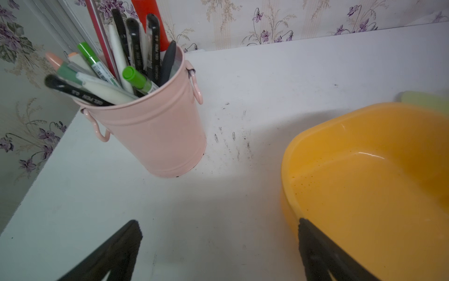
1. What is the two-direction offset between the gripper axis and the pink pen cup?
Left: 56 mm and up: 39 mm.
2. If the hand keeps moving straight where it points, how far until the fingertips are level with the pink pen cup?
About 59 mm.
